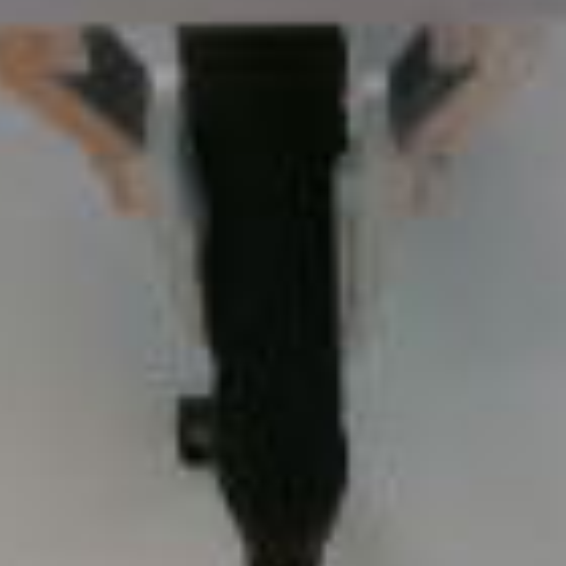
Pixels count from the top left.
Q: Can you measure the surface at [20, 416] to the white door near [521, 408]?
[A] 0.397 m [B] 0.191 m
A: B
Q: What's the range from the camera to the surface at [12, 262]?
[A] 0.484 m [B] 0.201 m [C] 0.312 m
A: C
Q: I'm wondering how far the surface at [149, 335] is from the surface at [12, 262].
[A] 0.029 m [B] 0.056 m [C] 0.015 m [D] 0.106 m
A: B
